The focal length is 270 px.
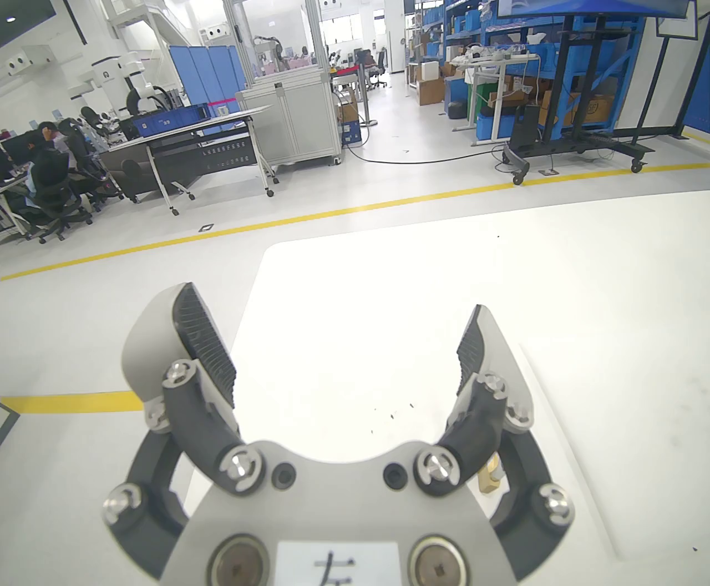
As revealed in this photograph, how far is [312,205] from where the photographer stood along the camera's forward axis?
2.26 meters

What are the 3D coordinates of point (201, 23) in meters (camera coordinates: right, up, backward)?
(-3.134, 5.906, -5.257)

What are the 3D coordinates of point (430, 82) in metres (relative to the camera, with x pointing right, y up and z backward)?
(1.440, 3.538, -4.275)

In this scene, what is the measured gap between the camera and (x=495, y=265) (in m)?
0.39

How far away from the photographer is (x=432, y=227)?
1.579 ft

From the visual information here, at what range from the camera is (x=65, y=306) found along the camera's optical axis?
5.895 ft

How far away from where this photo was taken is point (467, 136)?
2.92 meters

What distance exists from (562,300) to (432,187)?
2.08 meters

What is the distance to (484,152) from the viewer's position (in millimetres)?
2493

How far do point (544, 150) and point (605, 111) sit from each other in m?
1.03

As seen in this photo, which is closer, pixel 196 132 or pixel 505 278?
pixel 505 278

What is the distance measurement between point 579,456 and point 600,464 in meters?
0.02

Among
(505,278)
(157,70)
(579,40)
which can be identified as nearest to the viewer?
(505,278)

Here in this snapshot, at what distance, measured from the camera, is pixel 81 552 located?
750 millimetres

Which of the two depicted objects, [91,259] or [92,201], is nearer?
[91,259]

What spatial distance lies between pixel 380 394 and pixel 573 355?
21.7 centimetres

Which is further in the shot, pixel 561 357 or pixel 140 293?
pixel 140 293

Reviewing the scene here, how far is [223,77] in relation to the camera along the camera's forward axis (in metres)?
5.54

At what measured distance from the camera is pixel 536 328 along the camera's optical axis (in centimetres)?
31.0

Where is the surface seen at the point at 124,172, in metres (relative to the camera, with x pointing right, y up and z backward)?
(-2.460, 1.354, -2.813)

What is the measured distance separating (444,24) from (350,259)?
5.96 m

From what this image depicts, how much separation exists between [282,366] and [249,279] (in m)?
1.43

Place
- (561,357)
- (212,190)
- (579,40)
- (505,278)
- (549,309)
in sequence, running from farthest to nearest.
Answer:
(212,190) → (579,40) → (505,278) → (549,309) → (561,357)
